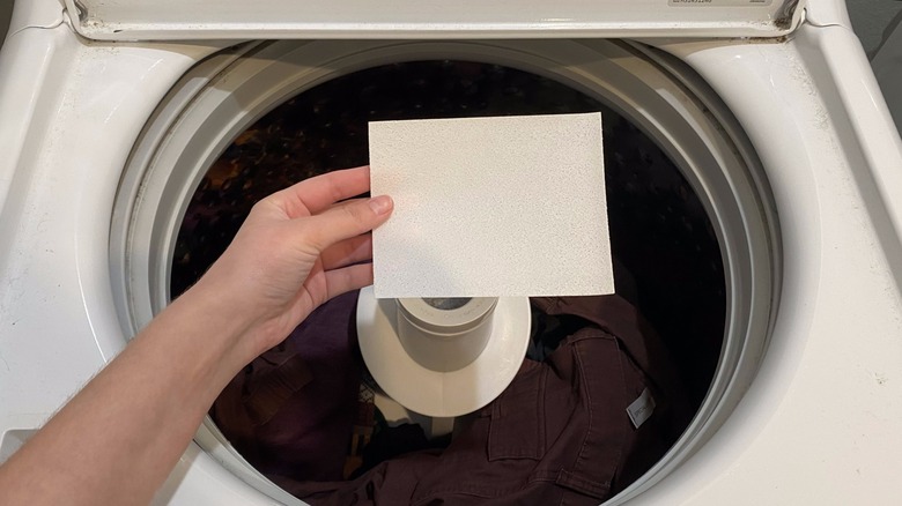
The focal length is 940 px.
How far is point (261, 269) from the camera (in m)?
0.542
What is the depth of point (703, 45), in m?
0.591
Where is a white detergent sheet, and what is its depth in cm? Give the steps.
Location: (492, 208)
Edge pixels: (374, 194), (605, 208)
Size in the image = √((605 − 374)² + (208 − 194)²) = 231 px
Real size ≈ 14.3 cm
Distance = focal length × real size ÷ size in the image = 940 × 14.3 ÷ 231 = 58.2 cm
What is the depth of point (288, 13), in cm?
56.3
